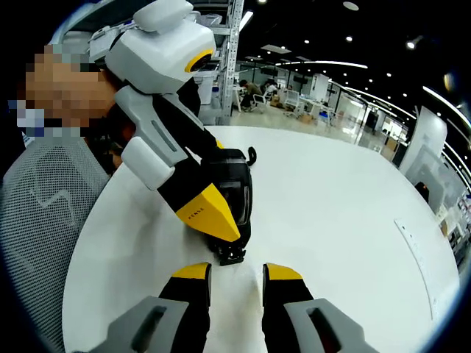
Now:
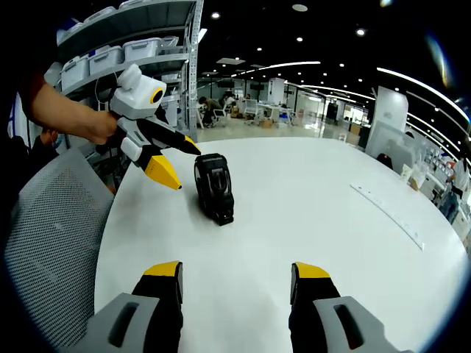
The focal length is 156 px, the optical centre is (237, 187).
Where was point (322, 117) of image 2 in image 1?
[361, 123]
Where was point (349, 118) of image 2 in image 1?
[388, 132]
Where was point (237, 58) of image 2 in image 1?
[283, 47]
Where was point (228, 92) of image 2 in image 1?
[270, 80]
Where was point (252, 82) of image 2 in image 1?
[296, 74]
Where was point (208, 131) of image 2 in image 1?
[245, 115]
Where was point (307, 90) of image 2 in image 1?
[351, 93]
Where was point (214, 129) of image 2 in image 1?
[251, 114]
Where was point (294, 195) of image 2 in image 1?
[334, 230]
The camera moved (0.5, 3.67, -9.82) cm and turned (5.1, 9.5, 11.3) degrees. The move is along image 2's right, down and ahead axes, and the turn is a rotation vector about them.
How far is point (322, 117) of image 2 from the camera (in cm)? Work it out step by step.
Same point in image 1: (361, 123)
Lens distortion: too large to triangulate
Depth by eye ≈ 441.5 cm
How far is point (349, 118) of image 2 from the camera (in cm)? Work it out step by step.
Same point in image 1: (388, 132)
Lens distortion: too large to triangulate
Depth by eye ≈ 423.4 cm
